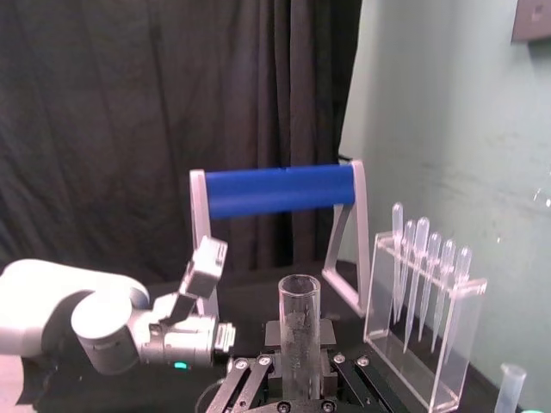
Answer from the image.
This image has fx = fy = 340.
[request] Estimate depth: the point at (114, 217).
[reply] 119.7cm.
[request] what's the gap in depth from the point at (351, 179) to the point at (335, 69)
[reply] 42.2cm farther.
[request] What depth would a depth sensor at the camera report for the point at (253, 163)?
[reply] That's 108.1cm.
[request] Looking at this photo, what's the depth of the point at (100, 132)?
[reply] That's 110.6cm.
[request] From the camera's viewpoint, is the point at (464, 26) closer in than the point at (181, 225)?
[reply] Yep
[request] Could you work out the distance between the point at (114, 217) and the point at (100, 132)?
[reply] I get 29.6cm.
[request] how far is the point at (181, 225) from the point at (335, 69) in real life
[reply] Somewhere around 74.0cm.
